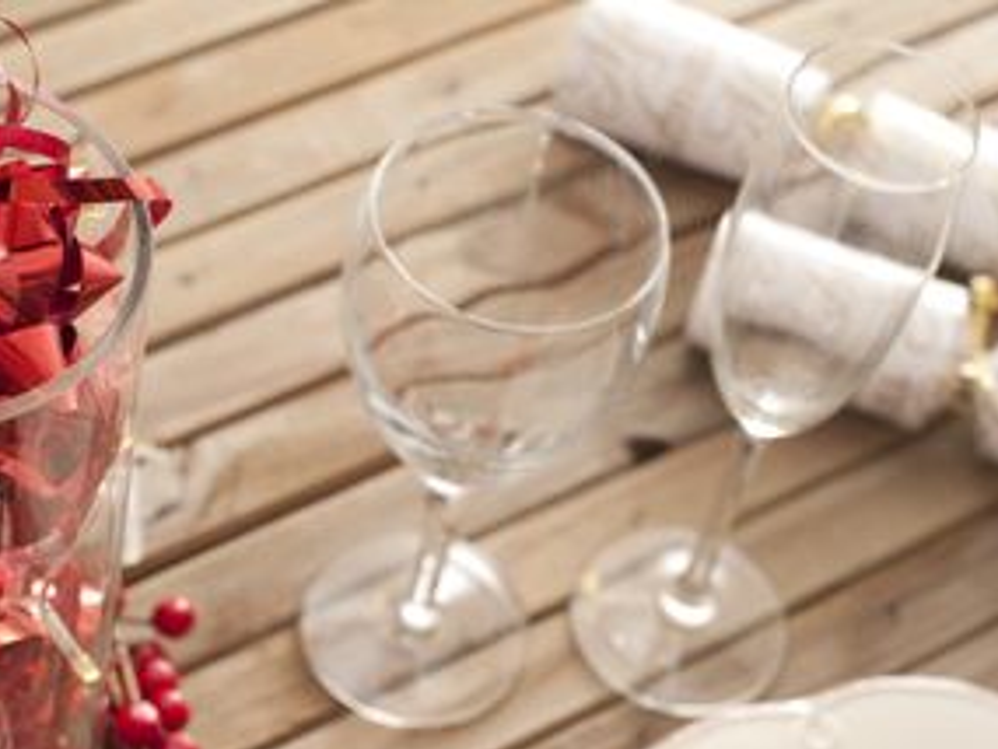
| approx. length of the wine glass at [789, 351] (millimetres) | 196 |
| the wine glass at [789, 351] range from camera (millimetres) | 1027 |
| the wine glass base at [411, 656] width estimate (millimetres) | 67 |
